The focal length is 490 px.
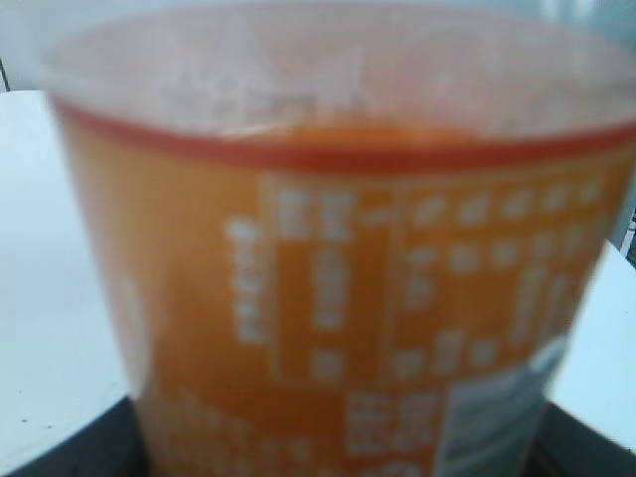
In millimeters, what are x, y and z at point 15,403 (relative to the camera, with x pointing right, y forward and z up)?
(-104, 168, -61)

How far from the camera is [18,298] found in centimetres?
20.6

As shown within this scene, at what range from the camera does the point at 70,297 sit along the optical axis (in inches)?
8.34

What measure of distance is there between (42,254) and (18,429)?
0.093m

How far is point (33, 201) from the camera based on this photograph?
0.262m

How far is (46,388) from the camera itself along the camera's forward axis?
6.89 inches

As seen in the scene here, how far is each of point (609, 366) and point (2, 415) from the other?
0.231 m

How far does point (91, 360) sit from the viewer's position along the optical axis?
0.616 feet

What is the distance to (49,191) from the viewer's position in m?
0.272

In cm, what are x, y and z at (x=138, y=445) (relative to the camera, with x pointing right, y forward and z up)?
(-2.7, 7.2, -3.2)

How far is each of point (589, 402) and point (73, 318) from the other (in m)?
0.207

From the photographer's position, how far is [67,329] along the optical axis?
198 mm

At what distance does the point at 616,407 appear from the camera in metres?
0.187
